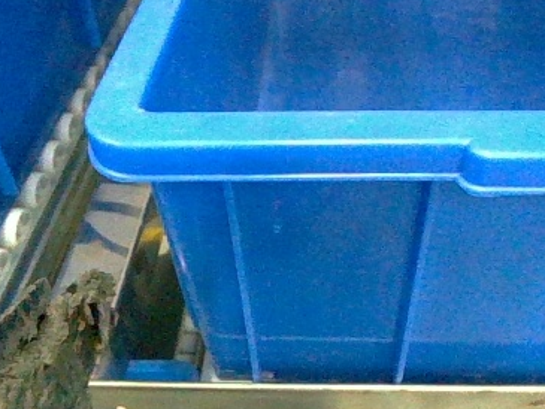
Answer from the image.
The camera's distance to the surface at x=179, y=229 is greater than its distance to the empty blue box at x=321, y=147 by 4.9 centimetres.
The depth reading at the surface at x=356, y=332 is 26.4 centimetres.
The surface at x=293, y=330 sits 26.8 centimetres from the camera.
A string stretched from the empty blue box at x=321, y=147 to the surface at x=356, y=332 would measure 12.1 centimetres.
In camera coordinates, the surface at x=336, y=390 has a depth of 26.6 centimetres.
